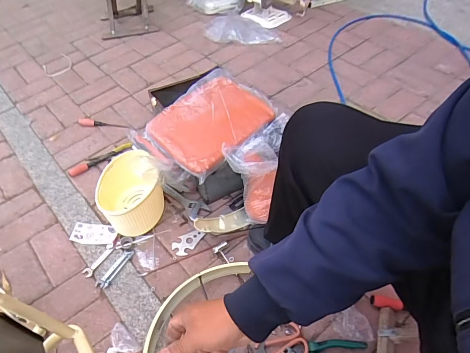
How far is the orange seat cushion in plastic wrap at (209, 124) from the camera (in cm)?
96.6
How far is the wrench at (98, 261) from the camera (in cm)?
96.5
